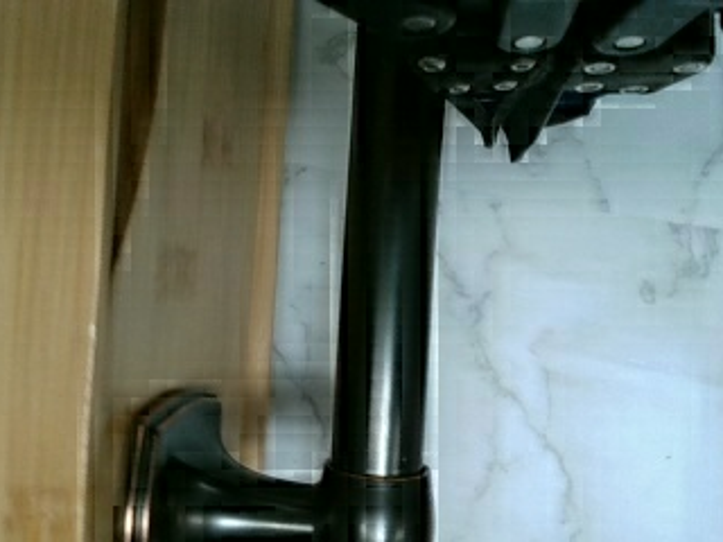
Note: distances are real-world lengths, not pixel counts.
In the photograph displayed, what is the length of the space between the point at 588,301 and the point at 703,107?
0.241 feet

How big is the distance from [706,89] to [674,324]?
0.254 ft

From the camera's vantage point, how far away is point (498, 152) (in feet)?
0.770

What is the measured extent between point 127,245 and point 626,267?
6.44 inches

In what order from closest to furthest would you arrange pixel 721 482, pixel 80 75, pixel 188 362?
pixel 80 75 → pixel 188 362 → pixel 721 482

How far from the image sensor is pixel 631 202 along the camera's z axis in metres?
0.229

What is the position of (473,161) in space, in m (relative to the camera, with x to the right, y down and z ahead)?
(0.038, -0.037, 0.236)

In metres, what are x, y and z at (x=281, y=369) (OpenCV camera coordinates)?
(-0.028, 0.034, 0.242)

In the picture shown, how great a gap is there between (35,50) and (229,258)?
0.086 m

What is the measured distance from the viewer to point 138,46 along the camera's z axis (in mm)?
126

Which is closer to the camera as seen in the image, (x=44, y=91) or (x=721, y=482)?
(x=44, y=91)

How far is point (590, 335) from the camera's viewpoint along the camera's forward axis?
229mm

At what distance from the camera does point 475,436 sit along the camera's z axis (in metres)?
0.234

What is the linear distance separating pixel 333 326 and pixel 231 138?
79 mm

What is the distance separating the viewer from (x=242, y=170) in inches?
7.89

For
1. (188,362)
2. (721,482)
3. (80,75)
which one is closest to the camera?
(80,75)

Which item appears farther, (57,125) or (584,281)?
(584,281)

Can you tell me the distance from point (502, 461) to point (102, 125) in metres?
0.171

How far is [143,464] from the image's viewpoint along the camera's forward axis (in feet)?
0.458

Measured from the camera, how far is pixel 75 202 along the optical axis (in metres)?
0.117

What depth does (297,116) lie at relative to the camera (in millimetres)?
244

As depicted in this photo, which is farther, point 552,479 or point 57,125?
point 552,479

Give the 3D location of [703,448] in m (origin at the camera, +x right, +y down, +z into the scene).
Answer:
(0.110, 0.057, 0.224)
